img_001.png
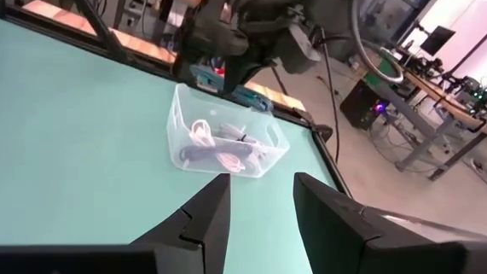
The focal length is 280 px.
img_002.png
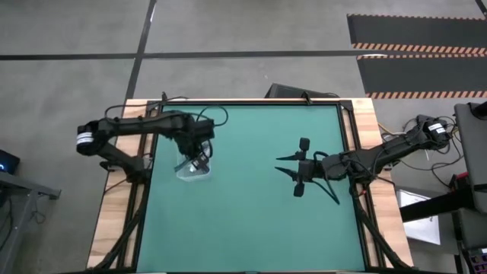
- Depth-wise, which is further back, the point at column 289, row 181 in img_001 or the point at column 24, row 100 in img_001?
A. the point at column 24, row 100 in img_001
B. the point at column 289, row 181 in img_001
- B
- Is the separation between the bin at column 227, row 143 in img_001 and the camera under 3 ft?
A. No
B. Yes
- B
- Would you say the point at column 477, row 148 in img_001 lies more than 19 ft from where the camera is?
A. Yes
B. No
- B
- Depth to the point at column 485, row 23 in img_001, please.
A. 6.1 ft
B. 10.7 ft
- B
